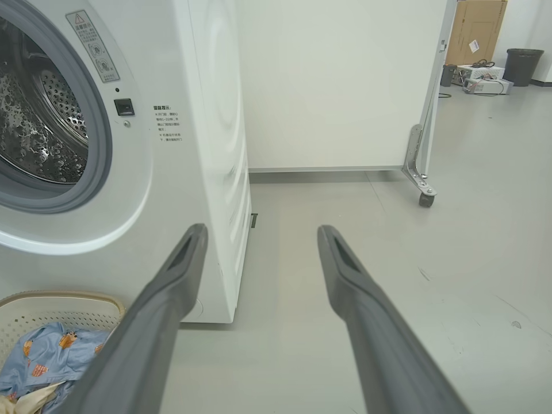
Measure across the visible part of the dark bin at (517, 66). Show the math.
Actual size ≈ 22.0 cm
Edge pixels: (505, 65), (535, 69)
Size in the image = √((535 − 505)² + (69 − 65)²) = 30 px
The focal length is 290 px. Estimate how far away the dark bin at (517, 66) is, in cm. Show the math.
Distance = focal length × actual size ÷ size in the image = 290 × 22.0 ÷ 30 = 212.7 cm
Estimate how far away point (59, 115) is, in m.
0.664
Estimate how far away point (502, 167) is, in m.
1.083
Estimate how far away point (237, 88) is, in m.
0.646
